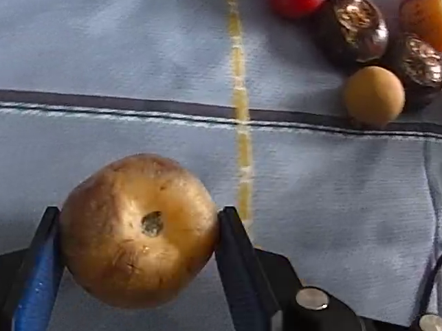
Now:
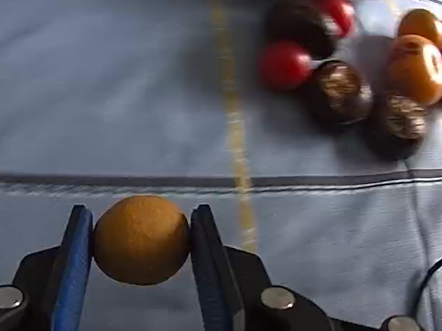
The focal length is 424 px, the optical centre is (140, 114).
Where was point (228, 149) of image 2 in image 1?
[227, 75]
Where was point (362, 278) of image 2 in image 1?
[369, 235]
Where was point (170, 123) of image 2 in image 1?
[164, 42]
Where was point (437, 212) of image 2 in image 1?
out of view
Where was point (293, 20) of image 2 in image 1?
out of view
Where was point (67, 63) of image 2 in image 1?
out of view
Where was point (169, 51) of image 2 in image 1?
out of view
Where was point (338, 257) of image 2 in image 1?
[343, 207]
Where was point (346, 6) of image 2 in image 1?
out of view
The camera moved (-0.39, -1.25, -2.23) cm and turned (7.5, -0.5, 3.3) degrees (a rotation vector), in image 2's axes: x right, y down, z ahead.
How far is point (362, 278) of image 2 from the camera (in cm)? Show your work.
Match in image 1: (369, 235)
Lens distortion: too large to triangulate
Depth ≈ 17.0 cm
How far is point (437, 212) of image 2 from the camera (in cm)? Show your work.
Match in image 1: out of view, so can't triangulate
Depth ≈ 19.3 cm
